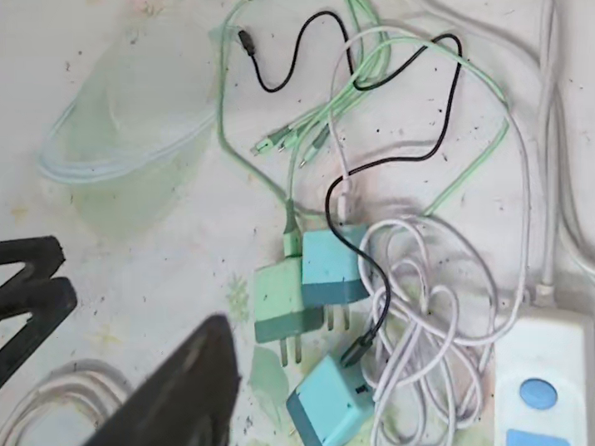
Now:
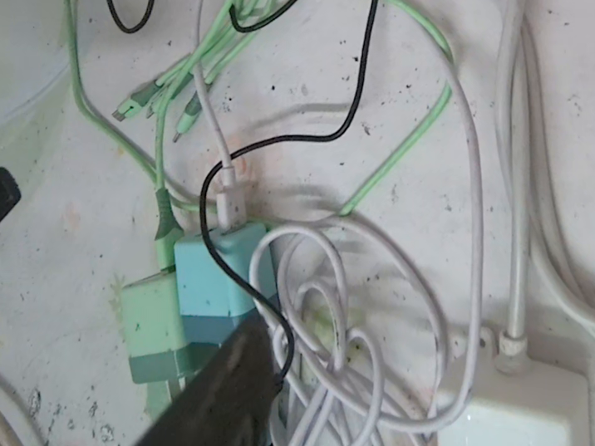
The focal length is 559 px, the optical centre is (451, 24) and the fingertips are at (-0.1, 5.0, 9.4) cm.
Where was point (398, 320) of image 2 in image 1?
[462, 289]
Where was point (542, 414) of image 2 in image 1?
[566, 332]
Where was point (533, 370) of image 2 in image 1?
[558, 309]
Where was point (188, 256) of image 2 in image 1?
[315, 240]
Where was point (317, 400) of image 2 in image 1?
[408, 333]
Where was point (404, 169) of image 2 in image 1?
[470, 184]
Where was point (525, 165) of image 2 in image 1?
[555, 177]
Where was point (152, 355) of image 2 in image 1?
[275, 317]
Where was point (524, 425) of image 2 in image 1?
[555, 331]
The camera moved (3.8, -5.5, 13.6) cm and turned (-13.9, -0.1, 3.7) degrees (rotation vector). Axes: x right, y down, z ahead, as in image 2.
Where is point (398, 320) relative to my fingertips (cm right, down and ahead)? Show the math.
In image 1: (462, 289)
Lens distortion: small
Without the rotation = (462, 289) rotated by (13.9, 0.1, -3.7) degrees = (474, 136)
Shift in y = 136 - 320 = -184 px
Pixels from centre = 136 - 24 = 112 px
Depth = (focal length * move down - pixels from centre * move ahead) / shift = (559 * (-5.5) - 112 * 13.6) / (-184) = (-3074.5 - 1523.2) / (-184) = -4597.7 / (-184) = 25.0 cm
Right of the camera: about -2.4 cm
Down from the camera: about 12.3 cm
Offset = (right, down, depth) - fingertips = (-2.4, 12.3, 25.0) - (-0.1, 5.0, 9.4) = (-2.3, 7.3, 15.6) cm
Between the fingers? no
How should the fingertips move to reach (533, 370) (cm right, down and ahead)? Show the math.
In image 1: (558, 309)
Lens distortion: small
Without the rotation = (558, 309) rotated by (13.9, 0.1, -3.7) degrees = (562, 148)
Shift in y = 148 - 370 = -222 px
Pixels from centre = 148 - 24 = 124 px
Depth = (focal length * move down - pixels from centre * move ahead) / shift = (559 * (-5.5) - 124 * 13.6) / (-222) = (-3074.5 - 1686.4) / (-222) = -4760.9 / (-222) = 21.4 cm
Right of the camera: about 3.1 cm
Down from the camera: about 12.3 cm
Offset = (right, down, depth) - fingertips = (3.1, 12.3, 21.4) - (-0.1, 5.0, 9.4) = (3.2, 7.3, 12.0) cm
Between the fingers? no
